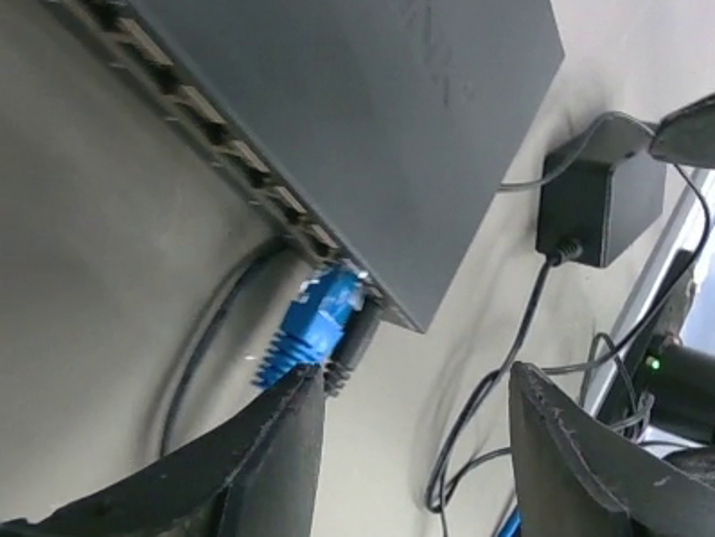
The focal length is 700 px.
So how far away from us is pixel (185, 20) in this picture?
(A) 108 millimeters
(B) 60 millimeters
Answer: A
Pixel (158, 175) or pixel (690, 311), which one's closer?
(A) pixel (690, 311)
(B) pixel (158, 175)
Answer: B
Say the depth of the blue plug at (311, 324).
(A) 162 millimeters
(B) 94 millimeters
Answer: A
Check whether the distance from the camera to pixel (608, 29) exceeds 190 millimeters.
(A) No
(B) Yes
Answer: B
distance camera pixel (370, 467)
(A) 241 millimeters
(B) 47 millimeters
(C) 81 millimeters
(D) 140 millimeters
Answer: A
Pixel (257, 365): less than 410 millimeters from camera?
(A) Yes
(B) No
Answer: A
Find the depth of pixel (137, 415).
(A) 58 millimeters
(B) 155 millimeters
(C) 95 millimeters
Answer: B
